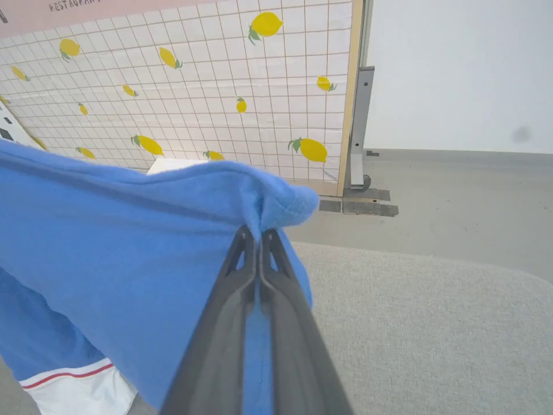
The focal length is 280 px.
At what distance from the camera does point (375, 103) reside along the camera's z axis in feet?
3.074

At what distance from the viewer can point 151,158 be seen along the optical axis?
1068 millimetres

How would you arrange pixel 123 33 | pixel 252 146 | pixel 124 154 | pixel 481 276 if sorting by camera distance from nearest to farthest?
1. pixel 481 276
2. pixel 123 33
3. pixel 252 146
4. pixel 124 154

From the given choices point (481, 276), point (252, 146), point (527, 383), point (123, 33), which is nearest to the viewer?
point (527, 383)

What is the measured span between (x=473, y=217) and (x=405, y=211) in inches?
7.38

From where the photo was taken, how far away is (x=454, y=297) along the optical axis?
415 millimetres

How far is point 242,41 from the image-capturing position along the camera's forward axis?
27.08 inches

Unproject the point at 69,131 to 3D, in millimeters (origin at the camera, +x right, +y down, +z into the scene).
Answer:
(-816, -301, 1039)

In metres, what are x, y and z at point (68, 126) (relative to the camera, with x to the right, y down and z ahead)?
(-0.806, -0.316, 1.020)

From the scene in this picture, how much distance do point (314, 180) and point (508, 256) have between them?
56.9 cm

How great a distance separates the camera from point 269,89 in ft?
2.526

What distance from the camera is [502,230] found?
879 millimetres

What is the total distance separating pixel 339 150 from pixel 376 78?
241mm

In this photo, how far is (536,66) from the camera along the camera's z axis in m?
0.781

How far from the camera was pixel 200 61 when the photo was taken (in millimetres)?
743

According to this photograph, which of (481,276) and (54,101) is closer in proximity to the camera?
(481,276)

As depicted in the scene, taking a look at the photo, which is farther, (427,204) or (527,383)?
(427,204)

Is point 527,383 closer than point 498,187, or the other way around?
point 527,383

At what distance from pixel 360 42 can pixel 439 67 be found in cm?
31.3

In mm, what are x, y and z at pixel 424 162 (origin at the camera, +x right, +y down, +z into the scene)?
(527, -161, 1068)

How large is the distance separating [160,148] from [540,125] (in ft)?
3.989

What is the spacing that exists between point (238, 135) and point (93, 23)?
19.61 inches

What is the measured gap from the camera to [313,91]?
75.5cm
